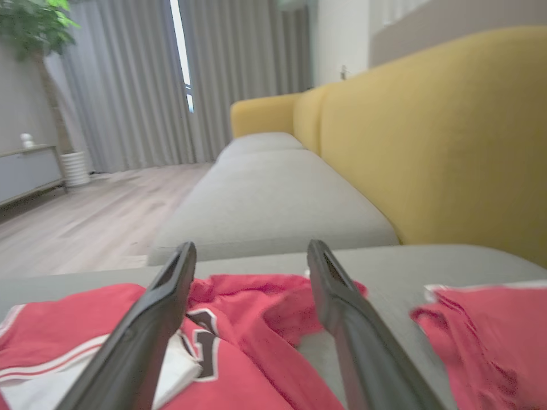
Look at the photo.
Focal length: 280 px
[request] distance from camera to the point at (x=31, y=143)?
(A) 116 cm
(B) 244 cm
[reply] B
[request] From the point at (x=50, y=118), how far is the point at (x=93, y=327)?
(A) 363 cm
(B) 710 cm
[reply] A
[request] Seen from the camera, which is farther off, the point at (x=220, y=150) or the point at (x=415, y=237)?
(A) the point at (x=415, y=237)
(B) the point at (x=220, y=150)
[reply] B
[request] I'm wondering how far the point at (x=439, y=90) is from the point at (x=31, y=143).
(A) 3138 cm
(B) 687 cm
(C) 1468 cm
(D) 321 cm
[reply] D
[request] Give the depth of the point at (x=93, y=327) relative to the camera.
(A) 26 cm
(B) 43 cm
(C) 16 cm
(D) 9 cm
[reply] A
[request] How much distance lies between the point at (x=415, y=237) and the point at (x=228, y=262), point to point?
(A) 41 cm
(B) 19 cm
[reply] A
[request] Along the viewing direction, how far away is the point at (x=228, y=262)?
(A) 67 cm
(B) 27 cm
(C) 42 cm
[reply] C
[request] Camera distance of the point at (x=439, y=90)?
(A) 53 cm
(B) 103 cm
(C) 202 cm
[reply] A
